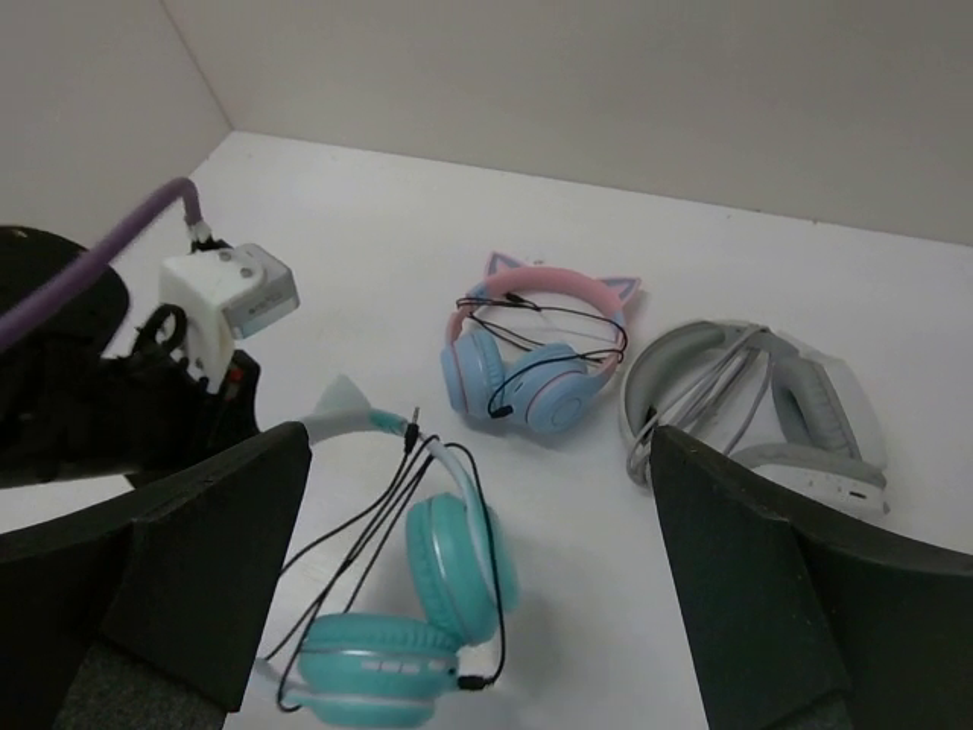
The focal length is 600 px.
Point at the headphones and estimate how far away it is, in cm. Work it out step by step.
Pixel: (832, 460)
Opposite edges: (623, 393), (878, 430)
Span in the image = sqrt((878 - 623)**2 + (430 - 393)**2) = 258 px
Real span ~ 20.0 cm
Depth = focal length * real span / span in the image = 600 * 20.0 / 258 = 46.5 cm
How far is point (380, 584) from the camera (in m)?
0.510
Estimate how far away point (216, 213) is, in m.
0.825
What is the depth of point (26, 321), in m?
0.204
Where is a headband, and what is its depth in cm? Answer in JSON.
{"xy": [508, 277], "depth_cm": 65.3}
